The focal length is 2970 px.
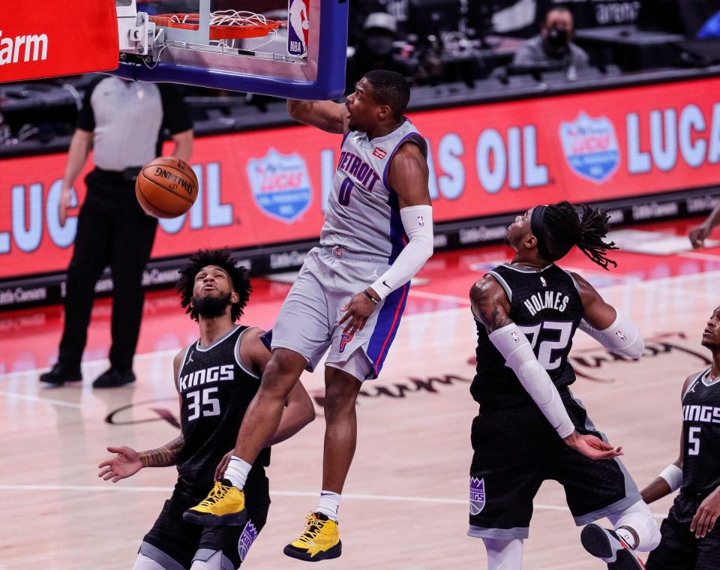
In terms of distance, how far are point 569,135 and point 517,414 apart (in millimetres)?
17016

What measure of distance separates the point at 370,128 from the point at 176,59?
37.7 inches

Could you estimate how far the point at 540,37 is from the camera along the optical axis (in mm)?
31816

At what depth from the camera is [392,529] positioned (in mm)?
15995

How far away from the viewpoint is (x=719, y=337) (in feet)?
41.8

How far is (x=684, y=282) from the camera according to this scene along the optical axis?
26.6 meters

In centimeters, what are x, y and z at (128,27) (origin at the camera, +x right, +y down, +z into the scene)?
(-102, -113, 1308)

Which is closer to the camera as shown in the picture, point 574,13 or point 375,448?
point 375,448

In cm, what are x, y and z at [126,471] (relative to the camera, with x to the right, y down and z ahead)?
(-100, 80, 1268)

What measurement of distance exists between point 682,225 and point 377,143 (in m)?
18.1

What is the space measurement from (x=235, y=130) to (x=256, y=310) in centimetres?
213

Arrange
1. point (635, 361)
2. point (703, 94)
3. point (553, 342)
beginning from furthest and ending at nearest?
1. point (703, 94)
2. point (635, 361)
3. point (553, 342)

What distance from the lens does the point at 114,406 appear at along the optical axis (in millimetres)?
20233

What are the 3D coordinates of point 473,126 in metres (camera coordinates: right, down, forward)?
(1.08, -1.51, 28.29)

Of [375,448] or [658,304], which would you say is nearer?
[375,448]

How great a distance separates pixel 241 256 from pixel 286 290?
712 millimetres

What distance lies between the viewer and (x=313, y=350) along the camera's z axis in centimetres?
1305

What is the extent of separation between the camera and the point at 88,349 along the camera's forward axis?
22962 millimetres

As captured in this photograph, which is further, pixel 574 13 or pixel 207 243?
pixel 574 13

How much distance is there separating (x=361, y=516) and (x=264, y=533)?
73 cm

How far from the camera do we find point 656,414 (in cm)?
1981

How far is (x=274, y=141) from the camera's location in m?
26.6

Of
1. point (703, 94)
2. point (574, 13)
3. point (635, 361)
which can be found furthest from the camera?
point (574, 13)
